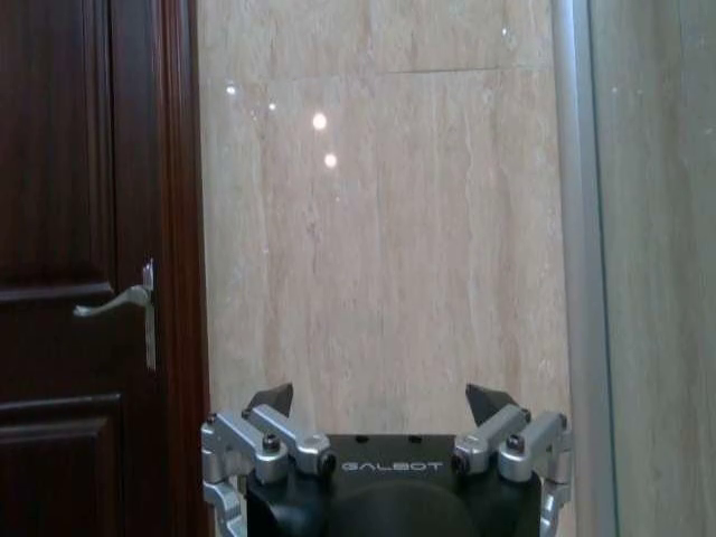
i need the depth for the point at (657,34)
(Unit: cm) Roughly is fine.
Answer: about 48 centimeters
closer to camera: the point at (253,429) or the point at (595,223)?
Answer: the point at (253,429)
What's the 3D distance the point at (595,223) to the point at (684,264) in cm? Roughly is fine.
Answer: about 14 centimeters
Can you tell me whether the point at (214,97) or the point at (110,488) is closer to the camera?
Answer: the point at (214,97)
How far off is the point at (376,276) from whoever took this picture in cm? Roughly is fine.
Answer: about 51 centimeters
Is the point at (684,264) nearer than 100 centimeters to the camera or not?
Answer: yep
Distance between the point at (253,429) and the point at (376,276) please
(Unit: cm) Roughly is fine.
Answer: about 37 centimeters
